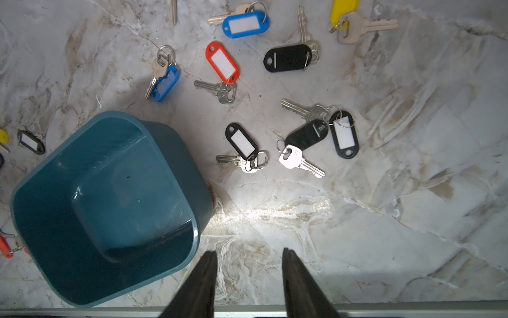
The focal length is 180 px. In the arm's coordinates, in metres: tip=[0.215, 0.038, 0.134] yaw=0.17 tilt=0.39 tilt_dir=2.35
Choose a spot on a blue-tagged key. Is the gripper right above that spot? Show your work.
Blue-tagged key: pixel (251, 23)
Going straight down, the gripper lands at: (275, 187)
Error right in the image: about -0.026 m
Error up in the image: about 0.163 m
Image right, in the arm's axes = (cos(yaw), sin(yaw)) = (cos(0.17), sin(0.17)) = (0.986, 0.169)
Image up, in the arm's axes = (-sin(yaw), cos(yaw)) = (-0.169, 0.986)
Move = error right * image right + error up * image up = -0.026 * (0.986, 0.169) + 0.163 * (-0.169, 0.986) = (-0.053, 0.156) m
New position = tip + move = (0.215, 0.038) + (-0.053, 0.156) = (0.162, 0.194) m
Distance to move = sqrt((-0.053)^2 + 0.156^2) = 0.165 m
Lined up (within 0.02 m)? 0.165 >= 0.02, so no
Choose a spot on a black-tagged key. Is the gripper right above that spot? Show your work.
Black-tagged key: pixel (313, 131)
Going straight down, the gripper lands at: (275, 187)
Error right in the image: about 0.039 m
Error up in the image: about 0.062 m
Image right, in the arm's axes = (cos(yaw), sin(yaw)) = (cos(0.17), sin(0.17)) = (0.986, 0.169)
Image up, in the arm's axes = (-sin(yaw), cos(yaw)) = (-0.169, 0.986)
Move = error right * image right + error up * image up = 0.039 * (0.986, 0.169) + 0.062 * (-0.169, 0.986) = (0.028, 0.068) m
New position = tip + move = (0.215, 0.038) + (0.028, 0.068) = (0.243, 0.106) m
Distance to move = sqrt(0.028^2 + 0.068^2) = 0.074 m
Lined up (within 0.02 m)? 0.074 >= 0.02, so no
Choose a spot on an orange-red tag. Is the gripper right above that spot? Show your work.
Orange-red tag: pixel (219, 58)
Going straight down, the gripper lands at: (275, 187)
Error right in the image: about -0.064 m
Error up in the image: about 0.136 m
Image right, in the arm's axes = (cos(yaw), sin(yaw)) = (cos(0.17), sin(0.17)) = (0.986, 0.169)
Image up, in the arm's axes = (-sin(yaw), cos(yaw)) = (-0.169, 0.986)
Move = error right * image right + error up * image up = -0.064 * (0.986, 0.169) + 0.136 * (-0.169, 0.986) = (-0.086, 0.123) m
New position = tip + move = (0.215, 0.038) + (-0.086, 0.123) = (0.129, 0.161) m
Distance to move = sqrt((-0.086)^2 + 0.123^2) = 0.150 m
Lined up (within 0.02 m)? 0.150 >= 0.02, so no
